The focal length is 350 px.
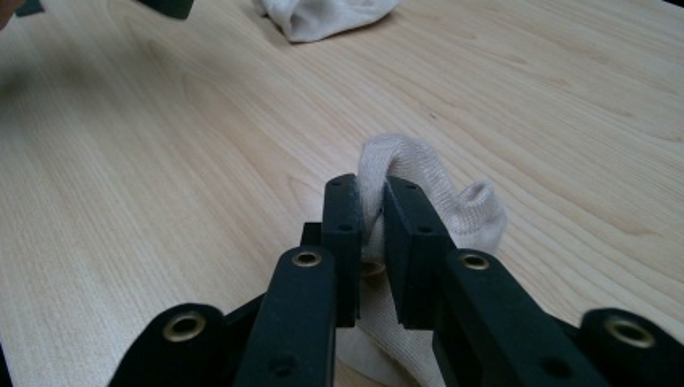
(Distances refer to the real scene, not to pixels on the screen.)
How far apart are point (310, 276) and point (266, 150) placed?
0.153m

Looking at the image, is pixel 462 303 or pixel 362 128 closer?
pixel 462 303

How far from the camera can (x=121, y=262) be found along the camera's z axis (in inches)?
6.34

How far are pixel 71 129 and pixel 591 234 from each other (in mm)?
303

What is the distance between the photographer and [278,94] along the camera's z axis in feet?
0.796

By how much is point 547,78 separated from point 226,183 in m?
0.252

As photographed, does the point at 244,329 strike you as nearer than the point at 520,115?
Yes

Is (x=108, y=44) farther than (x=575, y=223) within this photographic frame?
Yes

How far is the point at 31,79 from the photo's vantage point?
0.240 m

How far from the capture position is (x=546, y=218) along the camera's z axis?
18.8 cm

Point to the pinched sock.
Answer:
(436, 194)

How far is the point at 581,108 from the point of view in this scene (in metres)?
0.250

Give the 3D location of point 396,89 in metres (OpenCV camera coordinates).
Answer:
(0.039, -0.075, 0.252)

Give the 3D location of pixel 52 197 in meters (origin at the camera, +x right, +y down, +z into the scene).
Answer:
(-0.151, 0.002, 0.181)

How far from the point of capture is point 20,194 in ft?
0.596

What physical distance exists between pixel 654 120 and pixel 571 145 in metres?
0.078

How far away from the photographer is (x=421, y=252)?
7.7 cm

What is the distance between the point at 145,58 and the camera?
0.262m
